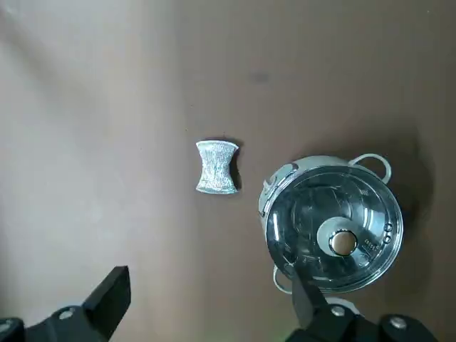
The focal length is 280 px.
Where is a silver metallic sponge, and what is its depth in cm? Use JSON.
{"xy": [216, 152], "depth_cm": 60.7}
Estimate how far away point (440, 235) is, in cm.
60.2
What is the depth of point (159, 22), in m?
0.59
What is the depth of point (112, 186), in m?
0.65
